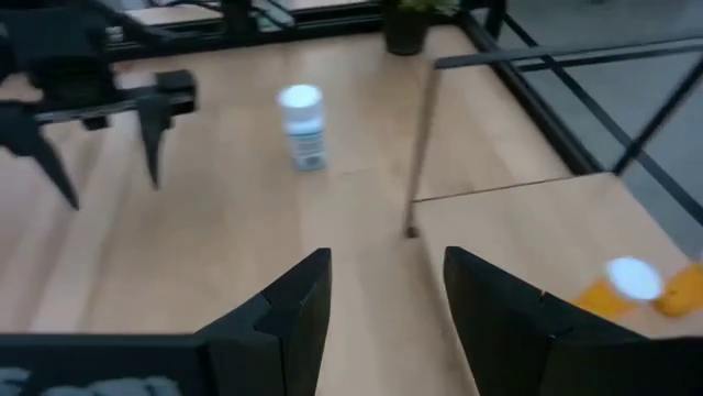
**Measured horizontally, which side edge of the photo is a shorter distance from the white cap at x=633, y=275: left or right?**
Right

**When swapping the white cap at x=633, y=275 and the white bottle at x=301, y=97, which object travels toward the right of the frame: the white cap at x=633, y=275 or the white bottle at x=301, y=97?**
The white bottle

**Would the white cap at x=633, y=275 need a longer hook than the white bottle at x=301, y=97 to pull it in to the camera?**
No

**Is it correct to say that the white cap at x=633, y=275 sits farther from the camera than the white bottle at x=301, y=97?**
No

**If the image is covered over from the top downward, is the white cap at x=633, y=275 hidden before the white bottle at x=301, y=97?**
No

